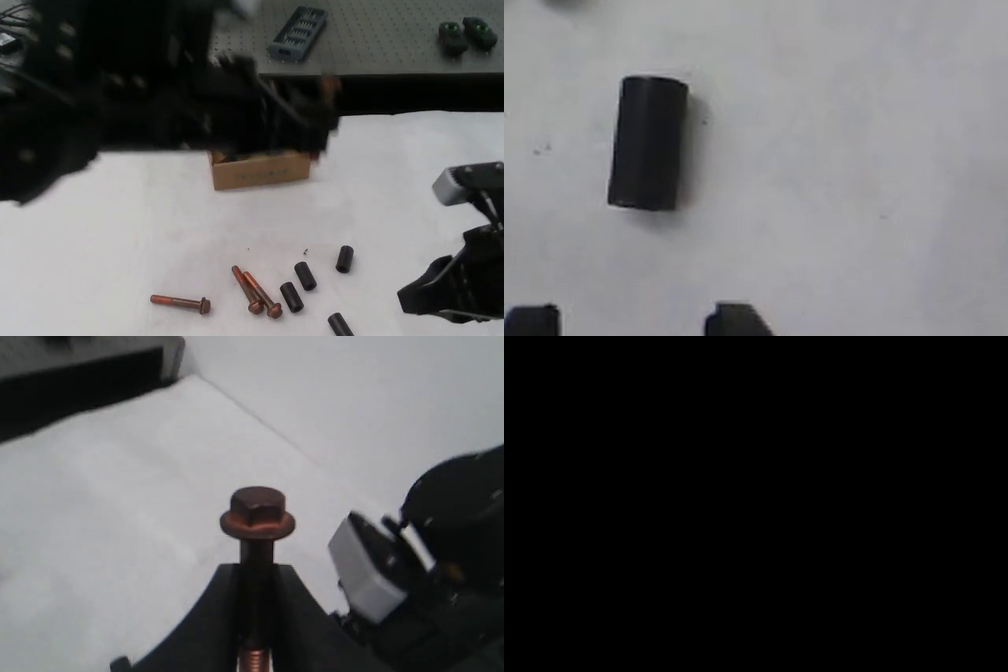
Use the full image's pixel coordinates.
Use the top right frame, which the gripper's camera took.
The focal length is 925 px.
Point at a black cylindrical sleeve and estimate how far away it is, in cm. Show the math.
Position in the image: (652, 140)
Endpoints: (641, 208), (657, 77)
Size in the image = sqrt((657 - 641)**2 + (208 - 77)**2) = 132 px
Physical size ~ 3.4 cm
Depth = focal length * physical size / size in the image = 925 * 3.4 / 132 = 23.8 cm
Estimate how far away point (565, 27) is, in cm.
26.2
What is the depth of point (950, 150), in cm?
22.5
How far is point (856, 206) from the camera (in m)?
0.229
